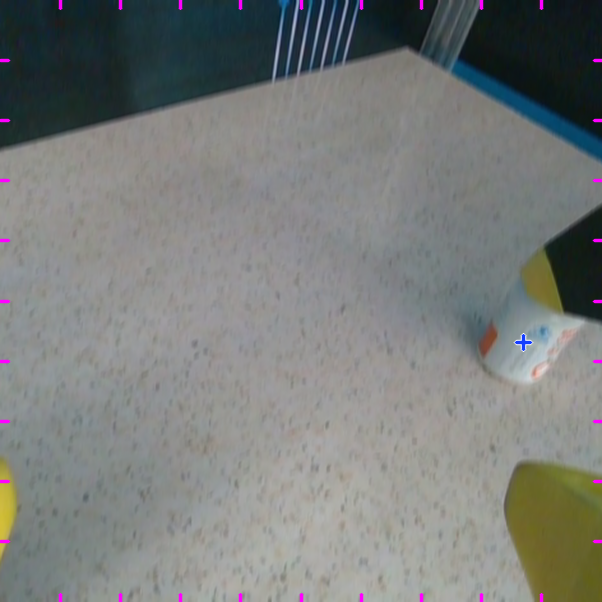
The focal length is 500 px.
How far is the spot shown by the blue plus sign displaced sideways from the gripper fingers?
16.3 cm to the right.

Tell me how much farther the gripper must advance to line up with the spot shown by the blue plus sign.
19.7 cm.

